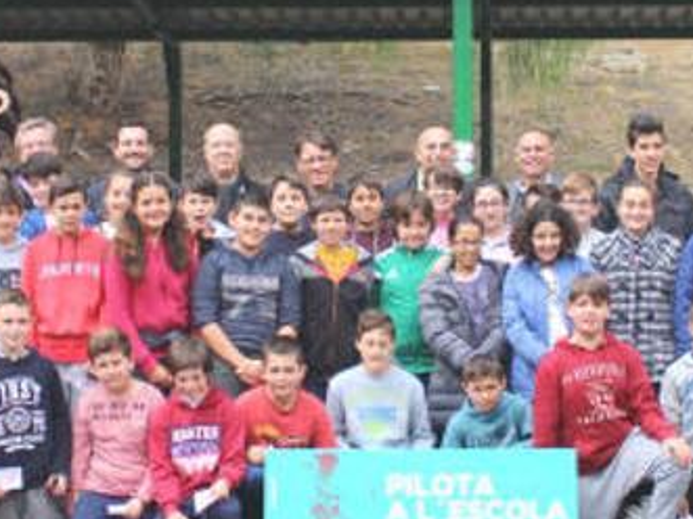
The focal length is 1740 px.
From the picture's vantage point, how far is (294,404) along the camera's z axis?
6.96 m

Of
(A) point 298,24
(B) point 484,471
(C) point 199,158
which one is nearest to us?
(B) point 484,471

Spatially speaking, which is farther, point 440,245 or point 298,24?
point 298,24

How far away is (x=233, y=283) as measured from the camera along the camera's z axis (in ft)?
24.2

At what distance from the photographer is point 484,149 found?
13878 mm

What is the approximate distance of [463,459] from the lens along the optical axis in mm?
6625

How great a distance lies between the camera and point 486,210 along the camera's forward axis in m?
7.67

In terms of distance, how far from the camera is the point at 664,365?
286 inches

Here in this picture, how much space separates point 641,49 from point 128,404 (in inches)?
920

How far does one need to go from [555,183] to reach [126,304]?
2.33m

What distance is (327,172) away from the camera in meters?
8.25

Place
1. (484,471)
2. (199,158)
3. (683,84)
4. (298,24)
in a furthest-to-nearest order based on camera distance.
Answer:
(683,84) > (199,158) > (298,24) > (484,471)

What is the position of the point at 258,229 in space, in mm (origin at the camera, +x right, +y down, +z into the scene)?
(-368, -128, 7375)

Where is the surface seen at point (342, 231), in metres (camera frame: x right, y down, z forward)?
(-0.02, -0.12, 7.38)

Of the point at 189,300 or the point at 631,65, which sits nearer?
the point at 189,300

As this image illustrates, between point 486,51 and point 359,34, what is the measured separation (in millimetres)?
1023

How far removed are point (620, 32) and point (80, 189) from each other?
7.40 meters

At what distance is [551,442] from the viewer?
683cm

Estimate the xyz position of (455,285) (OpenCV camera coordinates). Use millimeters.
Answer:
(457, 110, 7302)

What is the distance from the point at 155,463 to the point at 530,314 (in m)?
1.67

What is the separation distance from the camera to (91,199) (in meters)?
8.47

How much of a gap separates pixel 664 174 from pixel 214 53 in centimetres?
1865
